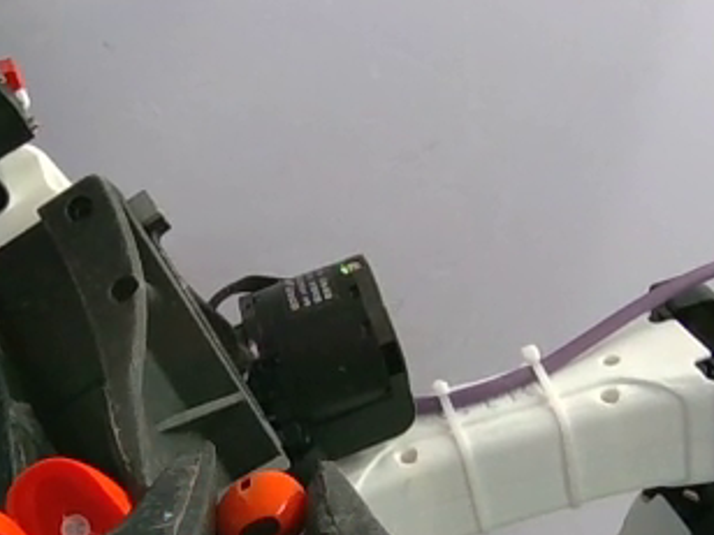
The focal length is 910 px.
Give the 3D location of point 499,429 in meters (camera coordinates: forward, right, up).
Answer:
(0.377, 0.058, -0.067)

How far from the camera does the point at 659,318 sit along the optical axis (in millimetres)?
422

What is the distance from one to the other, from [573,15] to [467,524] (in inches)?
16.45

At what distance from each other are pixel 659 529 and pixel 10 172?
1.118 feet

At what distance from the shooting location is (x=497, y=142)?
68.9cm

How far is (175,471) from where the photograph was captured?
130mm

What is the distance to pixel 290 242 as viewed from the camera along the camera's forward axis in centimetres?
69.6

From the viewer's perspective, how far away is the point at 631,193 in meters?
0.707

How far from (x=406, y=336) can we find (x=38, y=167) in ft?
1.517

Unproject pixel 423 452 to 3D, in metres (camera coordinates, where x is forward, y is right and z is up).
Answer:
(0.374, 0.027, -0.076)

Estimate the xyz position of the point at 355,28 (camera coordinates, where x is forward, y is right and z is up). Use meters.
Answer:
(0.662, -0.002, 0.166)

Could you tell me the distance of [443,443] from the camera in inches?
14.77

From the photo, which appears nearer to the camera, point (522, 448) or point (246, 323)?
point (246, 323)

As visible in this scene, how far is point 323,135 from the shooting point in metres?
0.678

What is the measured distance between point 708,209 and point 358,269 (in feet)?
1.493

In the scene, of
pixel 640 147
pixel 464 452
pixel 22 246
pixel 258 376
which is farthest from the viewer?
pixel 640 147

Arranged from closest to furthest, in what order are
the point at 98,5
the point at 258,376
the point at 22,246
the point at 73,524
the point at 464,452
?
the point at 73,524 < the point at 22,246 < the point at 258,376 < the point at 464,452 < the point at 98,5

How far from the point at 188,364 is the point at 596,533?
0.641 m

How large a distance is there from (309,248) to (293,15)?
168 millimetres

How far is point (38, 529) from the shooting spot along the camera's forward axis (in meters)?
0.165

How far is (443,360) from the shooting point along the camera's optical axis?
72.6 cm

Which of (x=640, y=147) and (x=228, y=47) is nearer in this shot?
(x=228, y=47)
